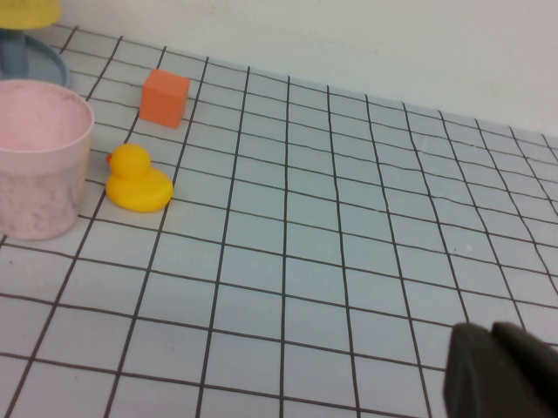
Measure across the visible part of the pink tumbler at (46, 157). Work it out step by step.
True size ~ 9.4 cm
Endpoints: (46, 83), (46, 238)
Apparent size = 238 - 83 = 155 px
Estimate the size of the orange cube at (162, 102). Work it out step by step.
True size ~ 4.2 cm
Endpoints: (156, 122), (171, 73)
Apparent size = sqrt((171 - 156)**2 + (122 - 73)**2) = 51 px
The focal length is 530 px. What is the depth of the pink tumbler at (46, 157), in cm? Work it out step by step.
Distance = focal length * true size / apparent size = 530 * 9.4 / 155 = 32.1 cm
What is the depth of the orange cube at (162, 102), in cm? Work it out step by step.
Distance = focal length * true size / apparent size = 530 * 4.2 / 51 = 43.6 cm
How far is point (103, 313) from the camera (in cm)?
30.3
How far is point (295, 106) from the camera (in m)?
0.512
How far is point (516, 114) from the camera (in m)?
0.587
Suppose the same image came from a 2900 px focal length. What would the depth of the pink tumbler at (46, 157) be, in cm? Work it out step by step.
Distance = focal length * true size / apparent size = 2900 * 9.4 / 155 = 175.9 cm
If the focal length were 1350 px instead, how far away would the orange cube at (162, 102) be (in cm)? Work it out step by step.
Distance = focal length * true size / apparent size = 1350 * 4.2 / 51 = 111.2 cm
